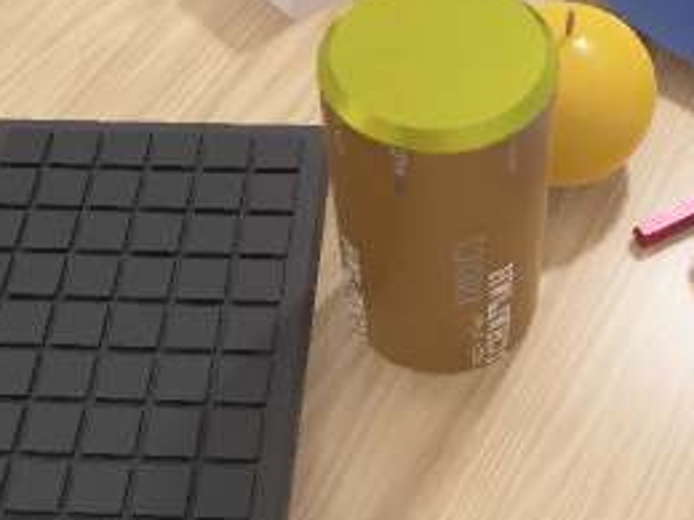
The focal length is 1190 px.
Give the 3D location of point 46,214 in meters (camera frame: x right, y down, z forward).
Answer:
(-0.106, -0.016, 0.428)

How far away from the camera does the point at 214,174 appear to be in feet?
1.42

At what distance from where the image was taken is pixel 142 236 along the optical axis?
419 mm

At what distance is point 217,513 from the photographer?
0.36 m

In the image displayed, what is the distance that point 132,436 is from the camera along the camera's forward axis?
1.230ft

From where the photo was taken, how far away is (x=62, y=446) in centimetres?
37.5

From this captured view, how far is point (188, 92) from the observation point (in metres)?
0.48

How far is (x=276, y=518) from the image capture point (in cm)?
35.9

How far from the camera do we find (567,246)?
1.390 feet

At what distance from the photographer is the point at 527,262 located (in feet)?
1.19
